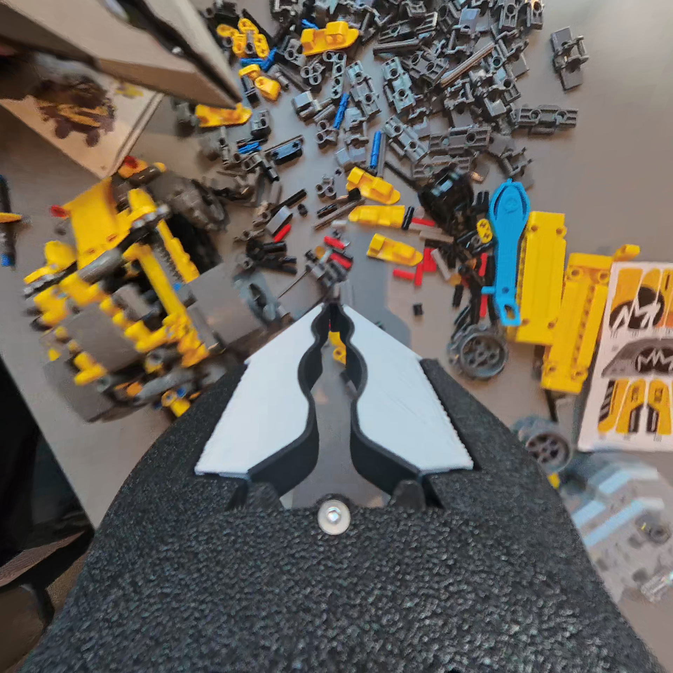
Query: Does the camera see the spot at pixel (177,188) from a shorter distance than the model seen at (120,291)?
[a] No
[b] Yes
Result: a
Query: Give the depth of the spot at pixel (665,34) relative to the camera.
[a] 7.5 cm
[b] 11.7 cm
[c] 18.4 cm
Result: c
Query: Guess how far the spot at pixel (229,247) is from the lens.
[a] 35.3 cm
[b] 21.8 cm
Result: b
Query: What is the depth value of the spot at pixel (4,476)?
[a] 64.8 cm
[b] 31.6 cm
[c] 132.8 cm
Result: b
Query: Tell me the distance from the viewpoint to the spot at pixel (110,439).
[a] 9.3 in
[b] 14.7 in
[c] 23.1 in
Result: a
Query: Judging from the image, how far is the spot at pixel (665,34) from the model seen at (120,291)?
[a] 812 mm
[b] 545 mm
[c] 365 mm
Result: c
